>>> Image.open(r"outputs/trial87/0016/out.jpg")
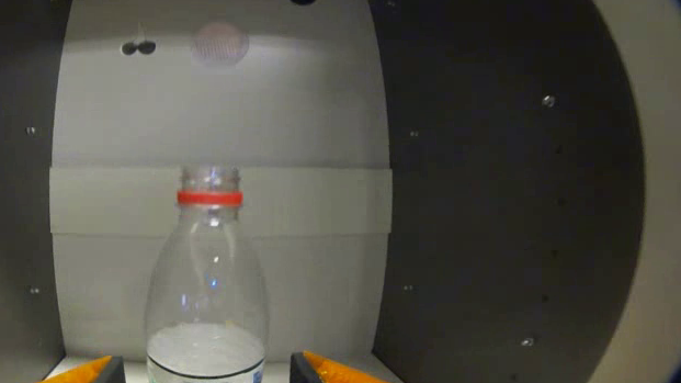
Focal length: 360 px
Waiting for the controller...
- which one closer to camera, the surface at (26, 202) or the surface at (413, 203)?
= surface at (26, 202)
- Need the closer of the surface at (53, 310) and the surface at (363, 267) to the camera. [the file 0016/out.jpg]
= surface at (53, 310)
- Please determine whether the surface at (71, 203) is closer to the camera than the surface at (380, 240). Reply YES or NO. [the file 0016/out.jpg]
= YES
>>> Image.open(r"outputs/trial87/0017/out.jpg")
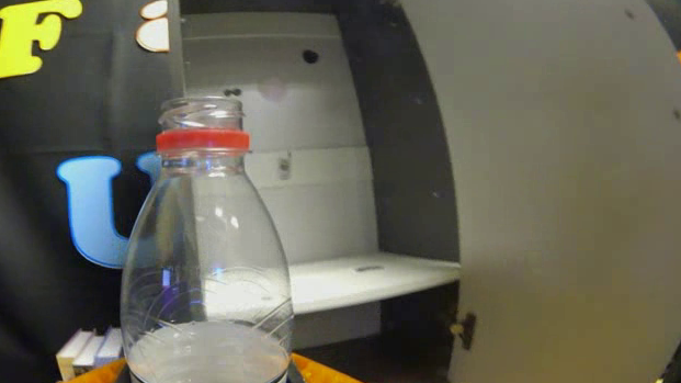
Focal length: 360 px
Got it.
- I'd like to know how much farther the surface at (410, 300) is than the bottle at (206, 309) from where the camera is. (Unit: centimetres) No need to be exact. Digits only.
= 50
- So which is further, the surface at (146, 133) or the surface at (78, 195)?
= surface at (146, 133)
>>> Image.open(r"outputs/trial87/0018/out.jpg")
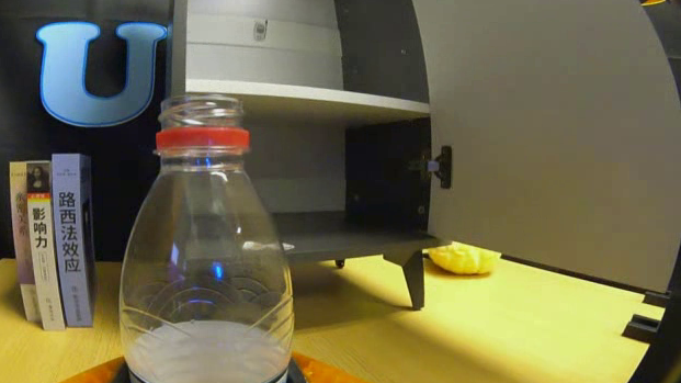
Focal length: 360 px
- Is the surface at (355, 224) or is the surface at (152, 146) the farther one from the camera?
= surface at (152, 146)
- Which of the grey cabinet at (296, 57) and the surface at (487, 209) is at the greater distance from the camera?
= grey cabinet at (296, 57)
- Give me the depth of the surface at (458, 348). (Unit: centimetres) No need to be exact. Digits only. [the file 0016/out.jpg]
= 26
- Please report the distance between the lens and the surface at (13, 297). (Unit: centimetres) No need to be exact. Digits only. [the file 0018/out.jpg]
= 37
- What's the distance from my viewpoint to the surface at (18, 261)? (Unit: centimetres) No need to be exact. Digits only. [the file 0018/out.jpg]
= 30
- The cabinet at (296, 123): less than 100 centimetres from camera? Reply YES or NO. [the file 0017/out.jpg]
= YES
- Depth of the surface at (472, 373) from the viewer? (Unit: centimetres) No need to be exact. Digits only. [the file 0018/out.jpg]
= 35
